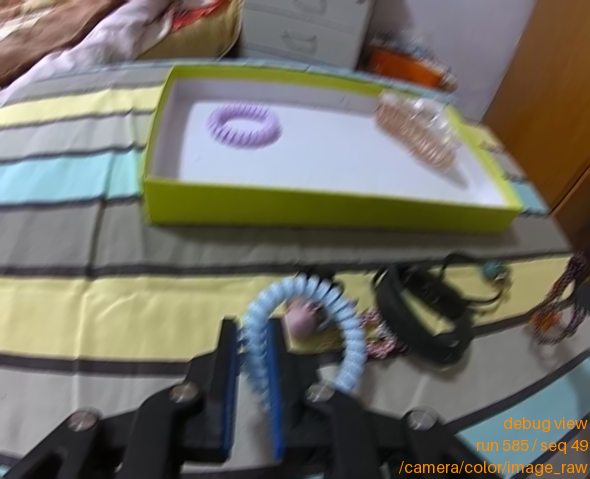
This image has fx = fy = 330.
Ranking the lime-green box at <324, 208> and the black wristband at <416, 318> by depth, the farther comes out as the lime-green box.
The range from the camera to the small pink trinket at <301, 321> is 147 mm.
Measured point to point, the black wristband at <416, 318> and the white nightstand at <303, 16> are 983 mm apart.
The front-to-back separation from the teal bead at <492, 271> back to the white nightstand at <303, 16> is 624 mm.
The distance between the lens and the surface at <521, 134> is 890 mm.
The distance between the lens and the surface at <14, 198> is 164 mm.
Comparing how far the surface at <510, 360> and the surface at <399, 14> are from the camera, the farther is the surface at <399, 14>.
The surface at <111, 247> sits 163 mm from the camera.
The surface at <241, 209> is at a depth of 180 mm.
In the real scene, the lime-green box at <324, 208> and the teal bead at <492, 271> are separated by 136 mm, point to point.
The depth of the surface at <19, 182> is 172 mm.
